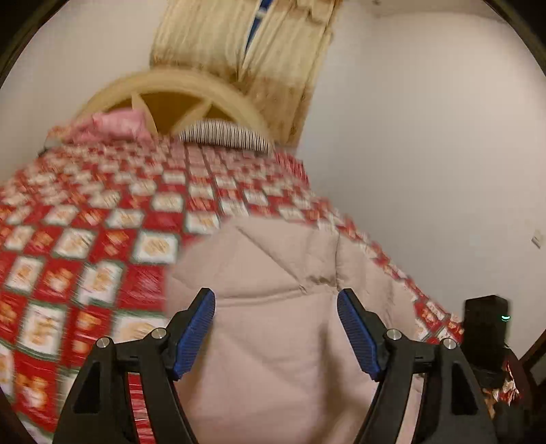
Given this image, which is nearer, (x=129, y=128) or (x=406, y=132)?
(x=129, y=128)

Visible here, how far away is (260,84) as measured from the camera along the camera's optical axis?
1.325m

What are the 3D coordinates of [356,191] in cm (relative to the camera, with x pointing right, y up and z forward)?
(69.8, 35.5, 168.4)

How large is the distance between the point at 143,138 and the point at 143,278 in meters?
1.060

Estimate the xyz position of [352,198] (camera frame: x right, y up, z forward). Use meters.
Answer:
(0.677, 0.302, 1.730)

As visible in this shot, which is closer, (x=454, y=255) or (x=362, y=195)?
(x=454, y=255)

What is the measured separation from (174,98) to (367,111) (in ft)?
5.153

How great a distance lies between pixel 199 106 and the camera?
1.233 m

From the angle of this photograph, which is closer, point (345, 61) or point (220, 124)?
point (220, 124)

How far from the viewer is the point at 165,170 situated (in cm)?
67.5

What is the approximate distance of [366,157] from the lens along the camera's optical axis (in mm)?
1559

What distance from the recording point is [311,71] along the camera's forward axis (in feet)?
4.408

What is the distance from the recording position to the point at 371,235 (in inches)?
61.50

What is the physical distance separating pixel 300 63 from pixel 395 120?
89.2 cm

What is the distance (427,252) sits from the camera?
1119 millimetres

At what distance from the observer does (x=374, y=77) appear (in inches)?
53.16

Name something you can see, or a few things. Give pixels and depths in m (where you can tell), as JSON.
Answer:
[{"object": "padded coat", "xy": [279, 324]}, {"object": "white wall", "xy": [427, 143], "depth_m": 1.064}]

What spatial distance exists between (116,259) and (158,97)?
4.543ft
